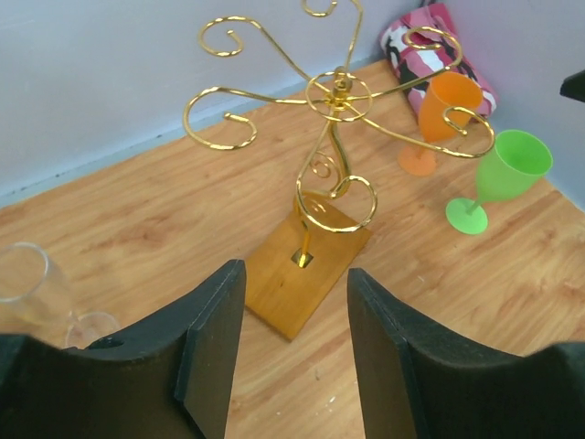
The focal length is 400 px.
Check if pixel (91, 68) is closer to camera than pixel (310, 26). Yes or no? Yes
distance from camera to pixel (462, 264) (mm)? ~623 mm
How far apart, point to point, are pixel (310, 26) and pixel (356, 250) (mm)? ~427 mm
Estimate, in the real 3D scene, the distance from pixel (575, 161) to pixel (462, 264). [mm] ~356 mm
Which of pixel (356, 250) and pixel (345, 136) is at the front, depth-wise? Pixel (356, 250)
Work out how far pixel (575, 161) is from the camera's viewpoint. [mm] ~751 mm
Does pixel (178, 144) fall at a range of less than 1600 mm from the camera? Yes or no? Yes
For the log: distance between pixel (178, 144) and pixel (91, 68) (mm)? ~180 mm
